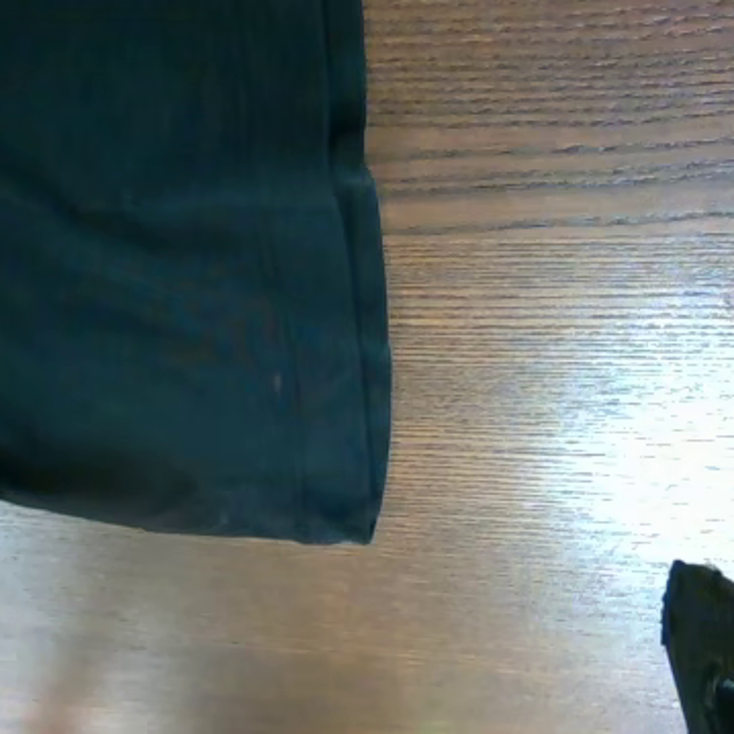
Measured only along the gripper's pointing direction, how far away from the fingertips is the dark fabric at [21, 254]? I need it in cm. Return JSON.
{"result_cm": 12.7}
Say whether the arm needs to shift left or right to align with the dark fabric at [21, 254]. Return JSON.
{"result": "left"}
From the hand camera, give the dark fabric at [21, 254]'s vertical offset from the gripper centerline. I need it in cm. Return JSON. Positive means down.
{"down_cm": -1.8}
